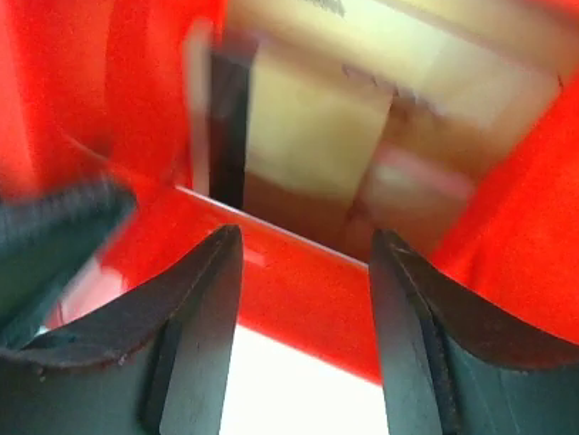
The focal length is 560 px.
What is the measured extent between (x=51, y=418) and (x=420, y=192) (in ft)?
0.414

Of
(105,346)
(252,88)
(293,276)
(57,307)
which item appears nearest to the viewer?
(105,346)

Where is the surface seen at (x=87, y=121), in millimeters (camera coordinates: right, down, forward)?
(-40, -19, 111)

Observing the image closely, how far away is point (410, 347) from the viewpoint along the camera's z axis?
0.091 metres

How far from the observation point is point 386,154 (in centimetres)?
15.3

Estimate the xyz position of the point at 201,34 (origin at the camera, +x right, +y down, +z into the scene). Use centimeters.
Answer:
(-2.2, -4.6, 13.8)

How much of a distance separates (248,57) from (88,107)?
4.7cm

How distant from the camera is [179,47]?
0.435ft

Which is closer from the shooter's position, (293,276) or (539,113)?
(539,113)

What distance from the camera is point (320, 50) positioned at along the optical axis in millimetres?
135

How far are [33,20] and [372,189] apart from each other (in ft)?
0.341

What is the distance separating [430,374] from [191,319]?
37 mm

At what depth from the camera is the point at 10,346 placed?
0.395 ft

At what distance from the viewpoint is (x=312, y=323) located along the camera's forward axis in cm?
16.2

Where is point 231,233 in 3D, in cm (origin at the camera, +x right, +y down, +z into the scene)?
(-1.4, 0.4, 13.9)

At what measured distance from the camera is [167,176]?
16.2 cm

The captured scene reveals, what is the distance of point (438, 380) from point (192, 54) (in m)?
0.102

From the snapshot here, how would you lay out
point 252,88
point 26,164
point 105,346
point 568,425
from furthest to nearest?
point 252,88 → point 26,164 → point 105,346 → point 568,425

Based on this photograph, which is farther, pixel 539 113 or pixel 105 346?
pixel 539 113

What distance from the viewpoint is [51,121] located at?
0.326 ft

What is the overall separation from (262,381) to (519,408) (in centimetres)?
23.7

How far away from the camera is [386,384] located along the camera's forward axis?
120 millimetres

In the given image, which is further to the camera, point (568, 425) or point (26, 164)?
point (26, 164)
